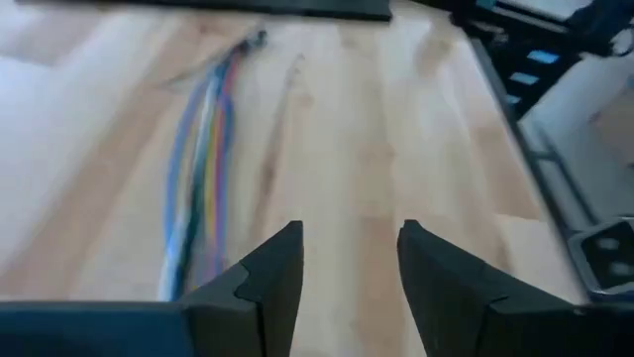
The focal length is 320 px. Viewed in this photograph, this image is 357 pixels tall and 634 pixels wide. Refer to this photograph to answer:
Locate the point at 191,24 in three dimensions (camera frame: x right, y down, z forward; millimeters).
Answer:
(-125, -154, 312)

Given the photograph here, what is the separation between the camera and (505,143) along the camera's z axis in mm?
316

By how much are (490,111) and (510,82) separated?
28.1 cm

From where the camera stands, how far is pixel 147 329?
0.116 ft

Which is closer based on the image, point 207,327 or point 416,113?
point 207,327

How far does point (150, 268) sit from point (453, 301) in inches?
6.12

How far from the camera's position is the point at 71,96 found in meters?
0.223

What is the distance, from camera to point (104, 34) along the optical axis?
0.272 m

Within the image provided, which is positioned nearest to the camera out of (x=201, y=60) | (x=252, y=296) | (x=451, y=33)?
(x=252, y=296)

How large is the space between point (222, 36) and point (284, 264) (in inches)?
11.81

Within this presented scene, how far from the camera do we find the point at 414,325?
0.184 metres

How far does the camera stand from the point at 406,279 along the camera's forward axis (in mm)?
94

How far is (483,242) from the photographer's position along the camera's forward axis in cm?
23.4

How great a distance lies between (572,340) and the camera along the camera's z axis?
0.040 metres

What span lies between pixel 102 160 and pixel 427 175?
234 millimetres

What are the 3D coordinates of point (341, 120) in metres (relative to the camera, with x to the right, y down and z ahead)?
(0.019, -0.052, 0.278)

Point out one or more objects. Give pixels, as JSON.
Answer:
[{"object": "wires", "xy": [203, 149]}]

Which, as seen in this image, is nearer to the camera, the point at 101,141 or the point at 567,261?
the point at 101,141
